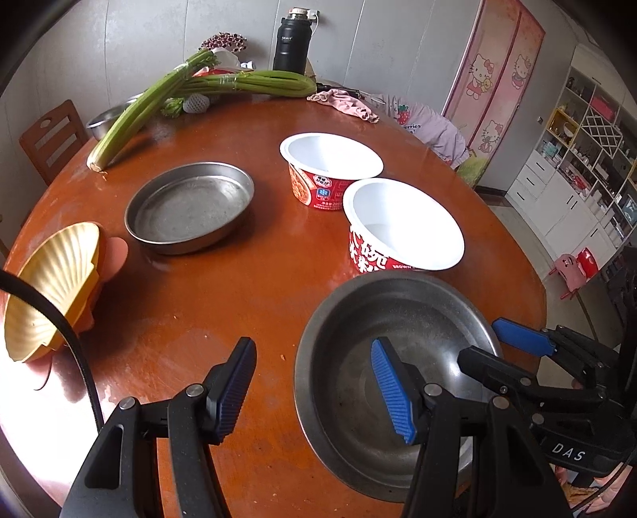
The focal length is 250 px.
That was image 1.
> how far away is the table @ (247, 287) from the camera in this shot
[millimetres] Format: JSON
{"value_mm": 186}
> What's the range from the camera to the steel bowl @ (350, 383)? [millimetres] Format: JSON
{"value_mm": 151}
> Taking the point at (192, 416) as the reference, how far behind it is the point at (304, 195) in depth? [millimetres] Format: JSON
{"value_mm": 182}
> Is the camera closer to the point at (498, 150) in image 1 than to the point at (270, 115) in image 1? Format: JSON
{"value": false}
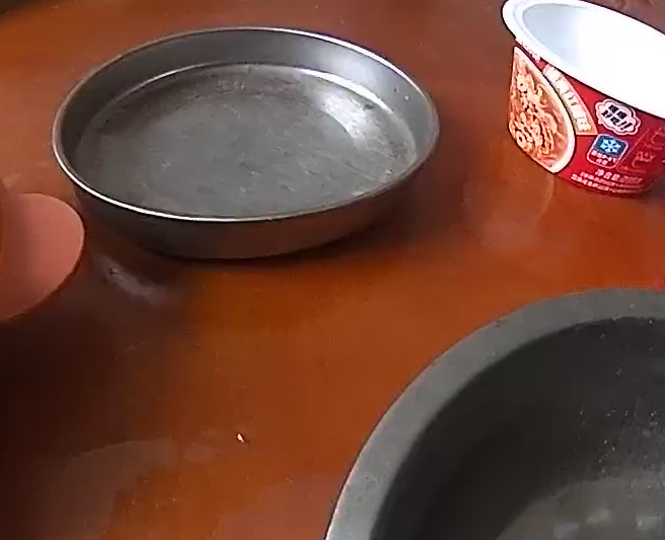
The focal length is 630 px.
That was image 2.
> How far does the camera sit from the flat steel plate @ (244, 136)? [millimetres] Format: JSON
{"value_mm": 240}
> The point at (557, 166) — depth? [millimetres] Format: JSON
{"value_mm": 245}
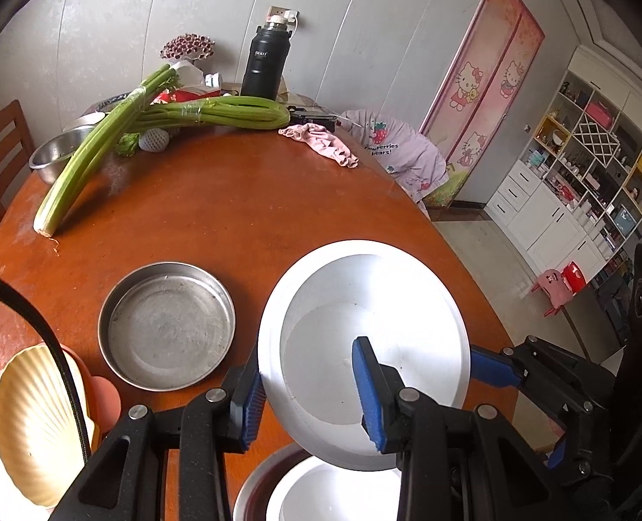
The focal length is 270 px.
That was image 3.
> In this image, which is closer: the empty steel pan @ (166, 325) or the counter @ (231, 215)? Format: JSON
{"value": "empty steel pan"}
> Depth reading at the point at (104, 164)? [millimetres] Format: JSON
{"value_mm": 357}
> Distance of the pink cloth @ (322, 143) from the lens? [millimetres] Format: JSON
{"value_mm": 555}
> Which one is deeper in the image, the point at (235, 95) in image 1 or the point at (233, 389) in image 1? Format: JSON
{"value": "point at (235, 95) in image 1"}
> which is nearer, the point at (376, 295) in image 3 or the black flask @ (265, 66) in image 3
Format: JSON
{"value": "point at (376, 295) in image 3"}
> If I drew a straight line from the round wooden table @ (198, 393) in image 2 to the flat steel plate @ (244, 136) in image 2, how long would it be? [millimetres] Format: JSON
{"value_mm": 116}
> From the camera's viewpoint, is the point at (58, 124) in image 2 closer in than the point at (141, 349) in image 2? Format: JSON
{"value": false}
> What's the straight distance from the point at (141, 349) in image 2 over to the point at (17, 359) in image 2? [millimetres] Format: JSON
{"value_mm": 38}
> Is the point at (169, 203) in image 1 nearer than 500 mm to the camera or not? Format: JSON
{"value": true}
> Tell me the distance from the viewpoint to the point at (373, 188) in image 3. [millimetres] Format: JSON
{"value_mm": 520}
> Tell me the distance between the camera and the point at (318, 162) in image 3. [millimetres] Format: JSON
{"value_mm": 530}
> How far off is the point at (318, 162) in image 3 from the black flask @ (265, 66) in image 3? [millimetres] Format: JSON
{"value_mm": 318}
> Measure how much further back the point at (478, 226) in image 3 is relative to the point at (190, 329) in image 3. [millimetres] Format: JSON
{"value_mm": 2214}
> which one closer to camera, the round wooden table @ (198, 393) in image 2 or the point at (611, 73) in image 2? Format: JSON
{"value": "round wooden table @ (198, 393) in image 2"}
